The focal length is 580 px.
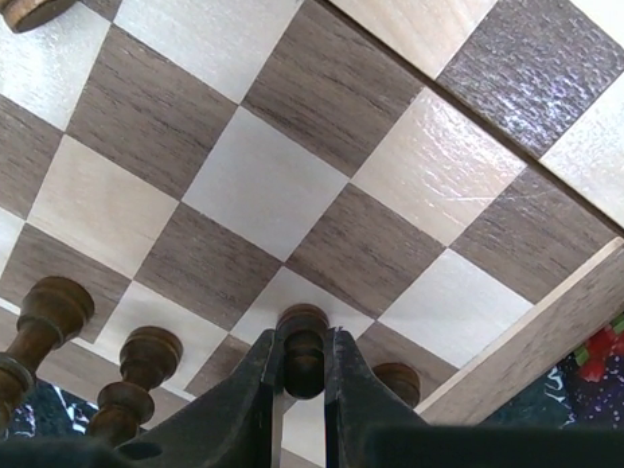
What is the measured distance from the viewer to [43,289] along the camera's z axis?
6.27 inches

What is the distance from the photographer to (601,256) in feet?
0.470

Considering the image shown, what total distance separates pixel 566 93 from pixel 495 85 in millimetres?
15

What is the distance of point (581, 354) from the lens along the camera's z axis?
159 millimetres

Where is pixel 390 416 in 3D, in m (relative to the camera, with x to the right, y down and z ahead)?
(0.012, 0.028, 0.086)

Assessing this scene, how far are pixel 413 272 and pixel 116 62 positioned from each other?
0.282 ft

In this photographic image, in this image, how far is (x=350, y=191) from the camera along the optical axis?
0.141 meters

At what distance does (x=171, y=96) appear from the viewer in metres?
0.133

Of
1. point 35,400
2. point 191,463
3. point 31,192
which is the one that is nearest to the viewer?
point 191,463

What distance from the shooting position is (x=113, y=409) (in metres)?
0.145

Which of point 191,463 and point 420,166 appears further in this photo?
point 420,166

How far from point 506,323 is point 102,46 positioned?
0.395ft

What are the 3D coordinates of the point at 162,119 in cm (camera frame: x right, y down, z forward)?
(-3.4, -2.6, 13.6)

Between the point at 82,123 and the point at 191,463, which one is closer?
the point at 191,463

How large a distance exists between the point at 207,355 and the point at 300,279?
0.041 m

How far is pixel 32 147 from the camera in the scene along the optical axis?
0.469ft

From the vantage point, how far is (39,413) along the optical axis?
0.230 metres

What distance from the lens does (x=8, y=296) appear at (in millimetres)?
168

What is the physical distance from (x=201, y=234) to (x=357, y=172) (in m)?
0.044

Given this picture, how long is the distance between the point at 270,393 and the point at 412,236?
5.9cm

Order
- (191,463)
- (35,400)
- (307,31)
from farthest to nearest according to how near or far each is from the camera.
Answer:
(35,400), (307,31), (191,463)

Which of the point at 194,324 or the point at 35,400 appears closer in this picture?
the point at 194,324

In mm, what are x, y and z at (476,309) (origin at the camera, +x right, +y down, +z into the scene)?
(45, 21, 155)
